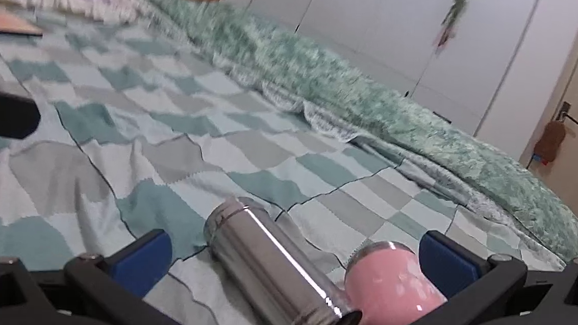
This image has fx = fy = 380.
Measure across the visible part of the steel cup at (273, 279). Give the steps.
Real size ≈ 6.1 cm
Opposite edges: (248, 304), (304, 252)
Apparent size = √((304 - 248)² + (304 - 252)²) = 76 px
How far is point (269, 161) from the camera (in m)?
0.62
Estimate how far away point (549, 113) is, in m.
1.78
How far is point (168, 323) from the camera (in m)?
0.06
